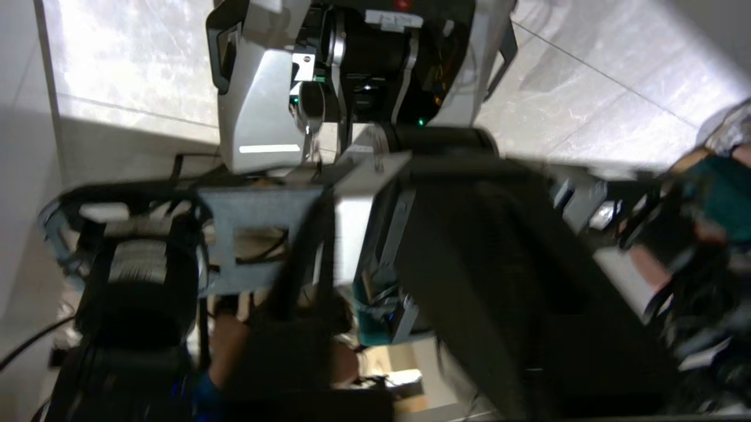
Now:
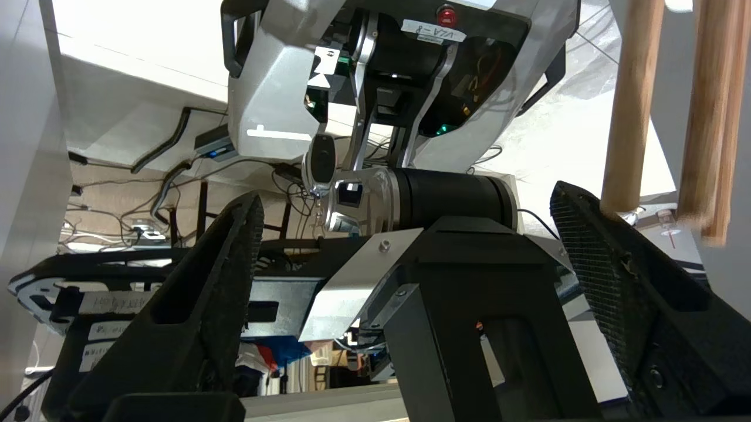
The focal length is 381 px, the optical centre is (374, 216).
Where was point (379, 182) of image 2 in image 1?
[369, 137]
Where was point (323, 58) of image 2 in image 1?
[301, 64]
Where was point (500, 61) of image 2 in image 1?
[458, 47]
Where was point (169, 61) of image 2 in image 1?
[160, 107]
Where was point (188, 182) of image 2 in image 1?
hidden
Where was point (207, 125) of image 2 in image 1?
[201, 169]
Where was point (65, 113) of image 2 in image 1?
[64, 177]
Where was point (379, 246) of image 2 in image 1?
[375, 167]
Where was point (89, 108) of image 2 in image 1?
[87, 167]
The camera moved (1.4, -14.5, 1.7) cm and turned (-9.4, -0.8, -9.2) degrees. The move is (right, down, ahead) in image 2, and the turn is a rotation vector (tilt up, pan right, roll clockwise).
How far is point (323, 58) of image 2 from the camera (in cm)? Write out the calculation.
Match in image 1: (301, 64)
Lens distortion: small
Corrected for the turn = (301, 64) rotated by (9.4, 0.8, 9.2) degrees = (333, -24)
Shift in y = -24 − 58 = -82 px
Pixels from centre = -24 − 216 = -240 px
Depth = (focal length × move down − pixels from centre × move ahead) ÷ shift = (381 × (-14.5) − (-240) × 1.7) ÷ (-82) = (-5524.5 − (-408)) ÷ (-82) = -5116.5 ÷ (-82) = 62.4 cm
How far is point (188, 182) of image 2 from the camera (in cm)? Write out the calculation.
Match in image 1: hidden, so can't triangulate
Depth ≈ 144.3 cm
